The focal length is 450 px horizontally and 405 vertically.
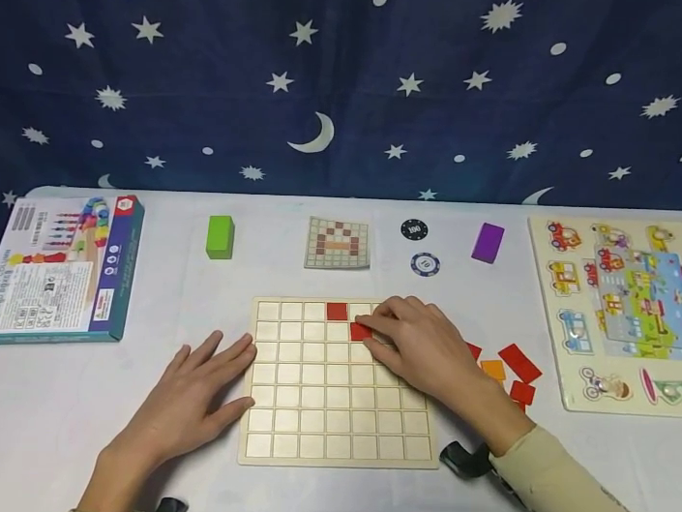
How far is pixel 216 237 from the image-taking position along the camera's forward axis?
23.74 inches

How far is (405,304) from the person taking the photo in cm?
52.9

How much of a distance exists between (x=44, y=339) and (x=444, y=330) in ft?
1.555

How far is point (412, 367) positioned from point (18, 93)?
56.2 centimetres

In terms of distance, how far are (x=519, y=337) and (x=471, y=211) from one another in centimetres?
21.6

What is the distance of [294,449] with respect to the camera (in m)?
0.494

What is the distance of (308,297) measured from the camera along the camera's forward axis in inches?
23.34

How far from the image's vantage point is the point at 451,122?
1.881 ft

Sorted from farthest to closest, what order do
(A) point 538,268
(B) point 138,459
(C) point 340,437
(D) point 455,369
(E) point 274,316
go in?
(A) point 538,268
(E) point 274,316
(C) point 340,437
(D) point 455,369
(B) point 138,459

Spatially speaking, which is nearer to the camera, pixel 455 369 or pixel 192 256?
pixel 455 369

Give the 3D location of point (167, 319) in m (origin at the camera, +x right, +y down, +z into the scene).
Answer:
(-0.223, 0.091, 0.565)

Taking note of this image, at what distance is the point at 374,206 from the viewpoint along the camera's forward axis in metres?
0.692

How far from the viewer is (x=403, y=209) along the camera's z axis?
69.0 cm

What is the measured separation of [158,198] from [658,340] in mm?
709

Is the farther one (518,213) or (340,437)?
(518,213)

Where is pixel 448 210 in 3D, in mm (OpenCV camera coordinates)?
(158, -74, 684)

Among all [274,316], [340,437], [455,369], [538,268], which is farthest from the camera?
[538,268]

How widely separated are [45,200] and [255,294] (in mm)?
337

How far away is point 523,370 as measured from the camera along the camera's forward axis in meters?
0.558

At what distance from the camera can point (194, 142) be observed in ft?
1.898

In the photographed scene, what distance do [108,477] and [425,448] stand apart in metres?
0.326

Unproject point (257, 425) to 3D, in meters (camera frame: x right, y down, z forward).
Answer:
(-0.095, 0.215, 0.503)

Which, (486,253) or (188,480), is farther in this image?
(486,253)
